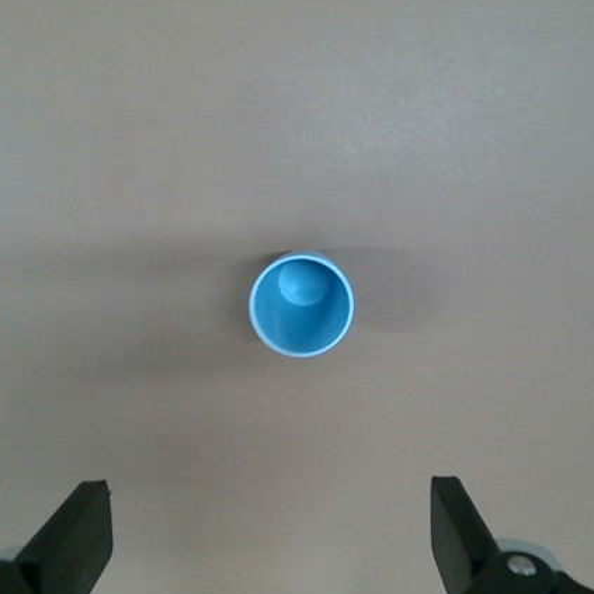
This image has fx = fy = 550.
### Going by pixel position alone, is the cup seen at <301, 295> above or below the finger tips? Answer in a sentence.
In the picture, the cup seen at <301, 295> is above the finger tips.

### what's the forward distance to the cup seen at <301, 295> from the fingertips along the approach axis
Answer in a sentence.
Counting only the direction the gripper points, the cup seen at <301, 295> is ahead of the jaw tips by 13.4 in.

